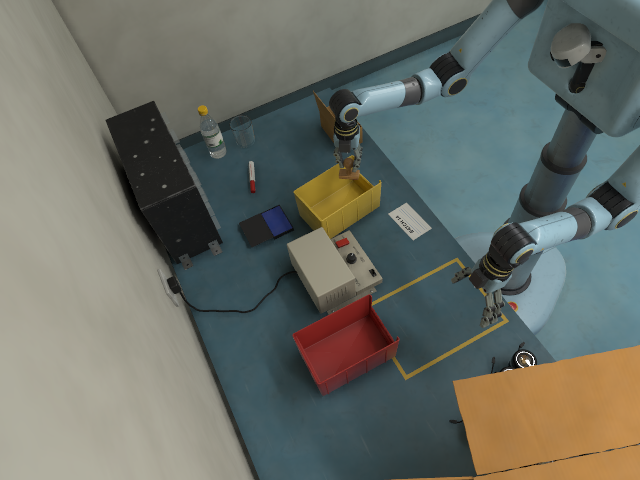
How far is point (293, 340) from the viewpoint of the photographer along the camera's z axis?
4.552 feet

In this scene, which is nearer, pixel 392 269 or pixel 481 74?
pixel 392 269

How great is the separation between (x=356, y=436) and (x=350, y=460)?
0.058 metres

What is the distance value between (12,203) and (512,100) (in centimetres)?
288.1

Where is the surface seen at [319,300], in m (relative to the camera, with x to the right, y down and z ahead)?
(-0.001, 0.167, 1.348)

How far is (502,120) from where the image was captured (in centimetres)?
280.0

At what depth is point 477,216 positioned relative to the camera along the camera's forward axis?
2464 mm

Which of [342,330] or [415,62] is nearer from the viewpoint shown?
[342,330]

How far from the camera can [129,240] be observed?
1112mm

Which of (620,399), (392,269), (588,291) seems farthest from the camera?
(588,291)

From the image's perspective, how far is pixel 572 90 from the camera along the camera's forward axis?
1.146 m

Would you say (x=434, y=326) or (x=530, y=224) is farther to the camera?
(x=434, y=326)

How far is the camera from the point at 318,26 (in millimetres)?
2673

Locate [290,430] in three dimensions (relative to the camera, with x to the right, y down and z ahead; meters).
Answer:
(-0.076, 0.491, 1.257)

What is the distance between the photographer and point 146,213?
1327mm

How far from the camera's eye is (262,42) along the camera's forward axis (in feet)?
8.474

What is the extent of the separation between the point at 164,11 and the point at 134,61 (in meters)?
0.281

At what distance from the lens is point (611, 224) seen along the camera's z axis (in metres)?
1.101

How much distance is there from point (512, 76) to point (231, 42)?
170.4 centimetres

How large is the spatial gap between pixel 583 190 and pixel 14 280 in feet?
8.640

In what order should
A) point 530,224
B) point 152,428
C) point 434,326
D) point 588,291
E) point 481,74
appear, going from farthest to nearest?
point 481,74 → point 588,291 → point 434,326 → point 530,224 → point 152,428

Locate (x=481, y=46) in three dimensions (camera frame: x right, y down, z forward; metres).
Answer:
(0.412, -0.494, 1.245)

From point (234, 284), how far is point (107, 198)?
51.5 centimetres
